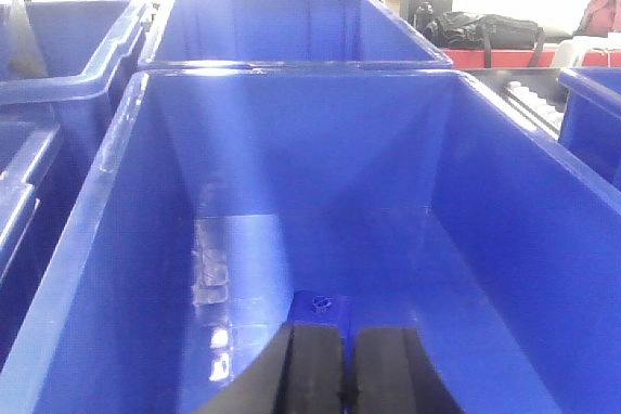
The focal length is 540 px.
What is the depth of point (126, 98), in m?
0.478
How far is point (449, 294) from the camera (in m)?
0.518
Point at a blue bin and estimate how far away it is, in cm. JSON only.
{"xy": [196, 33], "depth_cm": 92.0}
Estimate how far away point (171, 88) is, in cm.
54.2
